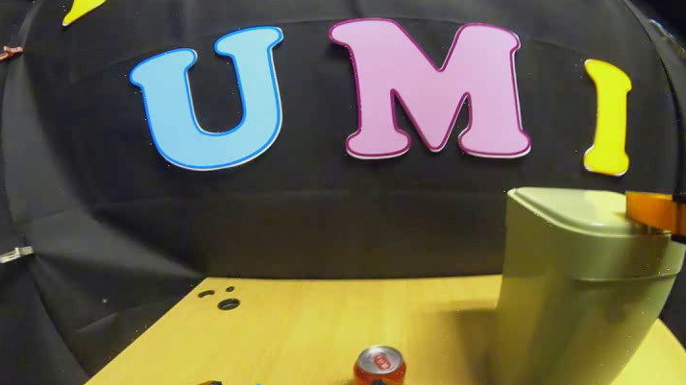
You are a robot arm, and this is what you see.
1. How far does the camera sit from the point at 323,123 (centimetres)? Tell me briefly.
Depth: 56.1 centimetres.
2. Kindly provide the distance between the point at 48,207 and the point at 162,30. (in centimetres) Tell me briefly.
It's about 57.8 centimetres.
3. What's the depth to the point at 477,322 (centimetres)? Tell me briefly.
Looks like 50.7 centimetres.
4. Tell me the distance from the viewpoint to the point at 48,207. (in centimetres) Tell me briefly.
52.6 centimetres, roughly.
5. Hey, which is nearer the camera, the point at 194,168 or the point at 204,284? Tell me briefly.
I'd say the point at 194,168.
6. Depth reading at the point at 309,118 (centimetres)? Tell me briefly.
It's roughly 55.9 centimetres from the lens.
